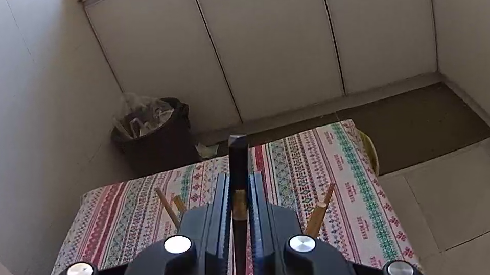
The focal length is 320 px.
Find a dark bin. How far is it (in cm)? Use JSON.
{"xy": [168, 147], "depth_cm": 97.3}
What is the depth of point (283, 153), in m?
0.597
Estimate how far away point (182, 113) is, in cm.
101.1
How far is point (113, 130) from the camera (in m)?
1.043
